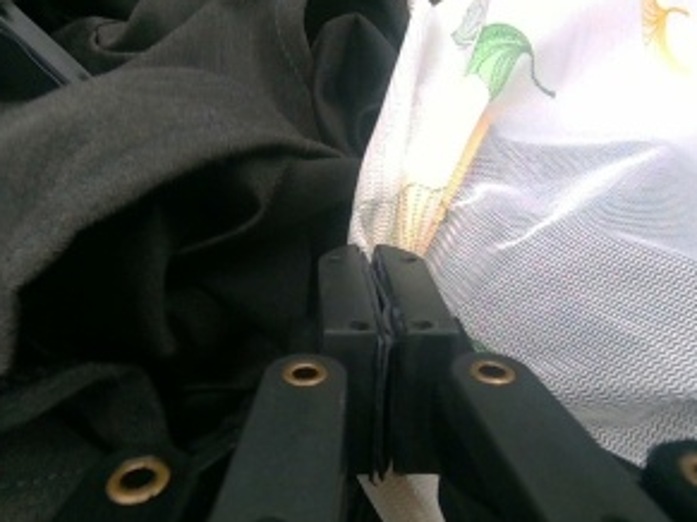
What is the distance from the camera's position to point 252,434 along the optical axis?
0.061m

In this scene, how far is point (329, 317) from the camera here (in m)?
0.087

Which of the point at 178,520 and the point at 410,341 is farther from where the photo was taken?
the point at 410,341

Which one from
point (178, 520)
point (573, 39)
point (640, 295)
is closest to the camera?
point (178, 520)

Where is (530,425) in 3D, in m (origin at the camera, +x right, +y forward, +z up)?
(0.022, 0.065, -0.020)

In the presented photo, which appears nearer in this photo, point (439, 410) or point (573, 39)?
point (439, 410)

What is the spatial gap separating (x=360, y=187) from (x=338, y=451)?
0.109 m

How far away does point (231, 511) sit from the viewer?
51mm

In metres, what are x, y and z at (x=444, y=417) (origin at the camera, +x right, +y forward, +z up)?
(0.014, 0.079, -0.023)

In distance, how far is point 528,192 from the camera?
0.183 m

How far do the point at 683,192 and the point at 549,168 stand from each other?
44mm

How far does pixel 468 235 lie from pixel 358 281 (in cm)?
8.4

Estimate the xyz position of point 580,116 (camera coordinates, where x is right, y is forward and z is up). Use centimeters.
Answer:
(8.6, 19.6, 5.4)

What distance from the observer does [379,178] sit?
0.520 feet

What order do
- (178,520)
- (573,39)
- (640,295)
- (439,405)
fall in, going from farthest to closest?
1. (573,39)
2. (640,295)
3. (439,405)
4. (178,520)

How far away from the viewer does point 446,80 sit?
186 mm

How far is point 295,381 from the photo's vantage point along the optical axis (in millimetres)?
72

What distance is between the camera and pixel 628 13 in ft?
0.686

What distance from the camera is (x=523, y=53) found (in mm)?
197

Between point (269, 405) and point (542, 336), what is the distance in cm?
12.3

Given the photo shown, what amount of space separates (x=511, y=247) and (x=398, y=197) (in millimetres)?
43

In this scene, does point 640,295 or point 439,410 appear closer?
point 439,410

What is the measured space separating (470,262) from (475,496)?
0.116 meters
